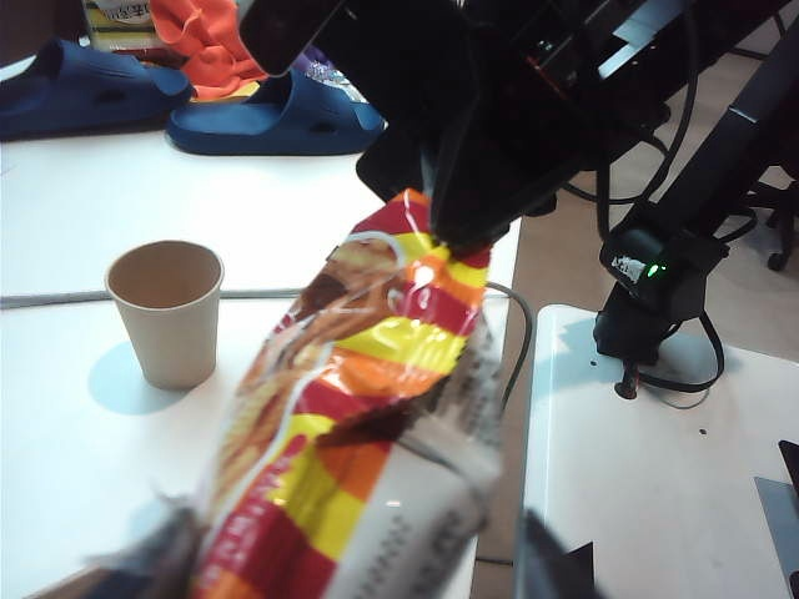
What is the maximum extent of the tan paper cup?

0.109m.

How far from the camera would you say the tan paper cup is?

0.422m.

